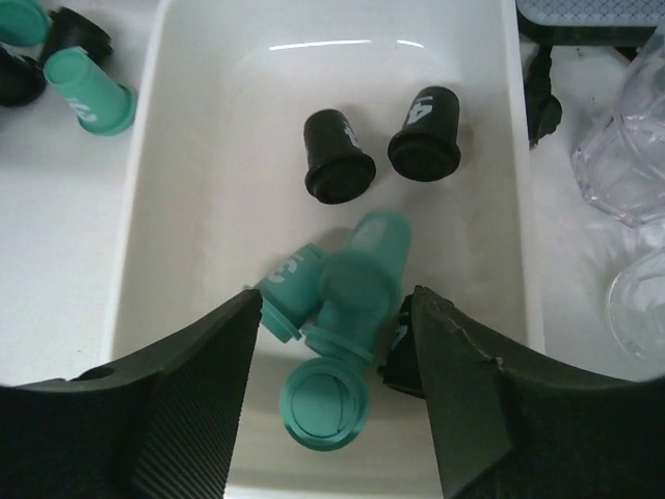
How far must you still advance to be level with the green cup at (105, 104)?
1. 0.133 m
2. 0.069 m
1
Lateral shift needed to align the end effector with the green cup at (105, 104)?
1. 0.127 m to the left
2. 0.127 m to the right
1
